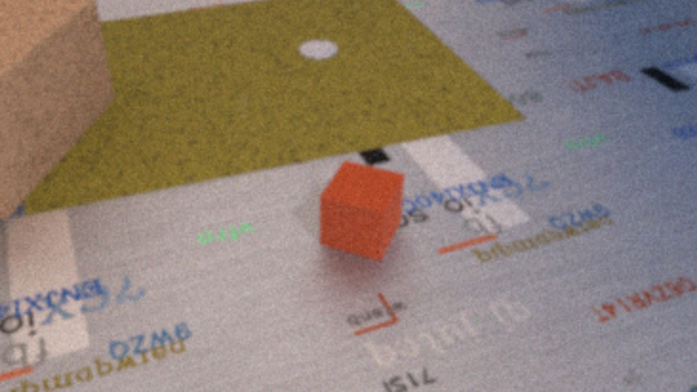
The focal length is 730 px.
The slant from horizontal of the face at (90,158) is 0 degrees.
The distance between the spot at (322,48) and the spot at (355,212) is 19.7 cm.
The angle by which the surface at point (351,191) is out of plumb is 89 degrees.
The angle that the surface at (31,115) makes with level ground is 90 degrees.
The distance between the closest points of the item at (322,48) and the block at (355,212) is 15.1 cm.
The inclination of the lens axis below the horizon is 38 degrees.
